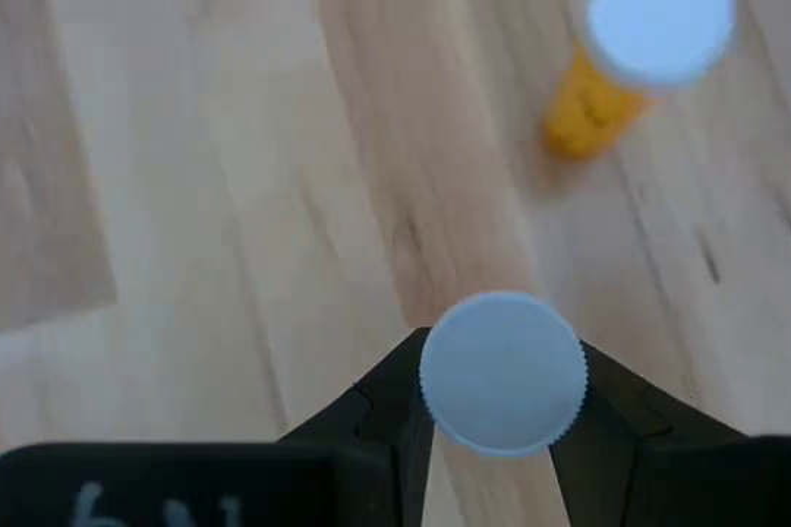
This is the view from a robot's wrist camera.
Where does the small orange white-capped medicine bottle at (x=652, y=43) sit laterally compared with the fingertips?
right by 3.0 cm
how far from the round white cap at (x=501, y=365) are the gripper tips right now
~3.4 cm
